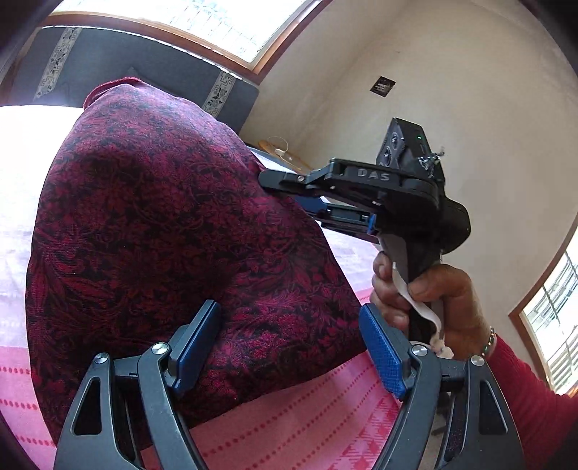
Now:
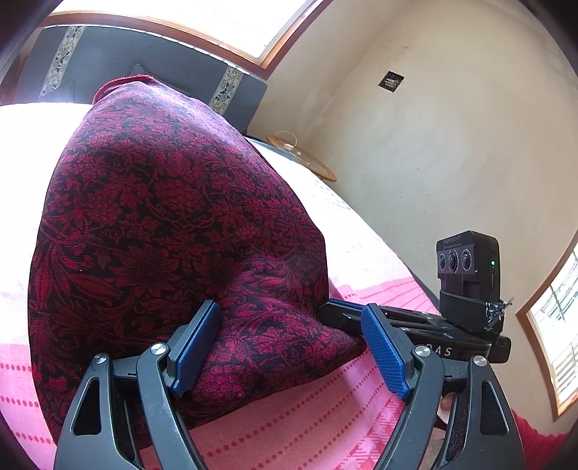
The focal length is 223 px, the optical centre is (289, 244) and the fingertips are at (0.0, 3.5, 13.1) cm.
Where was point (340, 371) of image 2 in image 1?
[331, 374]
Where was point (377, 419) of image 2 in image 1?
[369, 420]
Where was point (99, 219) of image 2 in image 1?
[89, 225]
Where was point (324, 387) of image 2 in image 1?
[316, 389]
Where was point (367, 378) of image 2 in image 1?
[358, 379]
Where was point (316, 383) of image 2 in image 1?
[307, 384]
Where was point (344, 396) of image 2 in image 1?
[335, 398]
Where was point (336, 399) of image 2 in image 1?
[327, 401]
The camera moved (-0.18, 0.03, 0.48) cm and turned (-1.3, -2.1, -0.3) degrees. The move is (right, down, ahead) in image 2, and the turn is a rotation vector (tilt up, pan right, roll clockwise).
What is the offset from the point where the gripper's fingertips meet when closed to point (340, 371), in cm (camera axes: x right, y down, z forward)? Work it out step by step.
Match in image 1: (331, 374)
Lens distortion: too large to triangulate
Depth ~ 17.1 cm
Right of the camera ~ 4.5 cm
Down from the camera ~ 11.3 cm
Offset = (right, down, depth) - fingertips = (4.5, 11.3, 17.1) - (0.0, 3.5, 13.1) = (4.5, 7.8, 4.0) cm
Would closing now pinch that exact spot? no
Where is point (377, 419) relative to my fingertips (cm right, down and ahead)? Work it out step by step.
Match in image 1: (369, 420)
Lens distortion: too large to triangulate
Depth ~ 14.4 cm
Right of the camera ~ 8.0 cm
Down from the camera ~ 16.0 cm
Offset = (right, down, depth) - fingertips = (8.0, 16.0, 14.4) - (0.0, 3.5, 13.1) = (8.0, 12.5, 1.3) cm
Would closing now pinch that exact spot? no
